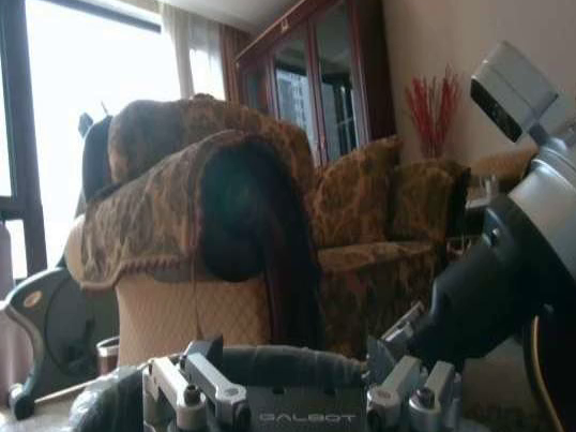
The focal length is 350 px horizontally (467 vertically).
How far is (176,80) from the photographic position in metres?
3.368

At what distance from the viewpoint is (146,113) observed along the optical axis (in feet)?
4.119

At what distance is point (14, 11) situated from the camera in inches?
104.41

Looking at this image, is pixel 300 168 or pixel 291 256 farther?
pixel 300 168

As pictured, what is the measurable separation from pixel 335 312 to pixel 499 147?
2.033 m

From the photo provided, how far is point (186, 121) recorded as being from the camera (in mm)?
1360

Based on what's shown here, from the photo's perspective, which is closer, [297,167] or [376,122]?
[297,167]

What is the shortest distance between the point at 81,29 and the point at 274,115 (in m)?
1.777

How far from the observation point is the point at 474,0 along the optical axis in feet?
7.798

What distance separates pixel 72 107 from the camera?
2.879 m

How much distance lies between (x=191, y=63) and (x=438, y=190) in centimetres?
290.2

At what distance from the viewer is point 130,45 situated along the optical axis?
329.4 centimetres

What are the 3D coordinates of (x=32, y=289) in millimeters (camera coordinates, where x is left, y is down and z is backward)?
(1354, 294, -1792)

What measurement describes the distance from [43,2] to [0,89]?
2.213ft

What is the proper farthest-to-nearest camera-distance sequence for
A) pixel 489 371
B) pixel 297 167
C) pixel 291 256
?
pixel 297 167 → pixel 489 371 → pixel 291 256

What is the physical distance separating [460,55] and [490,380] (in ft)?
5.810

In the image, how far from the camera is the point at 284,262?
0.733 m

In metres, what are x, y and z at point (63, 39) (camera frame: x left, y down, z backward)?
(1.876, -1.106, -2.888)

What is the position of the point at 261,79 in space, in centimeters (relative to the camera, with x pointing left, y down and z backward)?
(26.9, -103.3, -357.1)

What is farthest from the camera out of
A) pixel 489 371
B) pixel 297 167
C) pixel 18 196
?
pixel 18 196

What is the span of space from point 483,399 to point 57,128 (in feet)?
10.399

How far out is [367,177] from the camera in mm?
1357

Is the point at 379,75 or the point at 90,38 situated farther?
the point at 90,38
